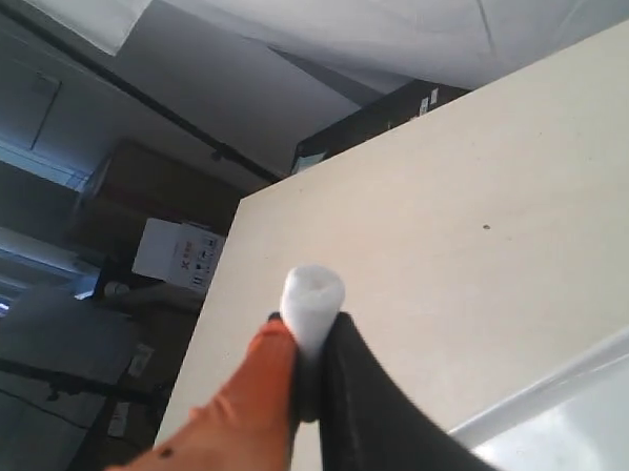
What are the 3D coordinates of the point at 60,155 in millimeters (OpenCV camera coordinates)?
(-1098, -349, 2241)

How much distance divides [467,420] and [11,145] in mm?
2419

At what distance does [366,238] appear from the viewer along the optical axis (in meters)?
0.645

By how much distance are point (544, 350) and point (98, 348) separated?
184.6cm

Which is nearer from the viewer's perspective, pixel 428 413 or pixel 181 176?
pixel 428 413

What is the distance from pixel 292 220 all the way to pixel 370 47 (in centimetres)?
29.5

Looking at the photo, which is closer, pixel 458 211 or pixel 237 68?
pixel 458 211

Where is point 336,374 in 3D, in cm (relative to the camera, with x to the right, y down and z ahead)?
(0.4, 2.4, 8.9)

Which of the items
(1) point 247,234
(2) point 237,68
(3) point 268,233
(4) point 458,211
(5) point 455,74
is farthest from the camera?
(2) point 237,68

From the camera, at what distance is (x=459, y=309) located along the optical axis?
1.553 feet

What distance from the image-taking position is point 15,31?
1510mm

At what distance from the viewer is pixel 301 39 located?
81.6cm

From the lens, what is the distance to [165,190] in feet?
6.529

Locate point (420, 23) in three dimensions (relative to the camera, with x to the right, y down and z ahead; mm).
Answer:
(147, -295, 713)

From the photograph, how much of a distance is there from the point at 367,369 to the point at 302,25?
2.500ft

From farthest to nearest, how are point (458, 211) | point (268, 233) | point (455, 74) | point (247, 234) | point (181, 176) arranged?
point (181, 176) → point (247, 234) → point (268, 233) → point (455, 74) → point (458, 211)

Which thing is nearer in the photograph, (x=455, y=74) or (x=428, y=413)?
(x=428, y=413)

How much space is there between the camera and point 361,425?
0.074m

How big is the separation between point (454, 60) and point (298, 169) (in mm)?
714

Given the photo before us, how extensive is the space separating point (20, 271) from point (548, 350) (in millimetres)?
4197

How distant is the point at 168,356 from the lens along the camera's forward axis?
1.952m

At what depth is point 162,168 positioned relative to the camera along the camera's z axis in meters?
2.015

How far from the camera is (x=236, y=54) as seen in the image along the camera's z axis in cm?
121.7
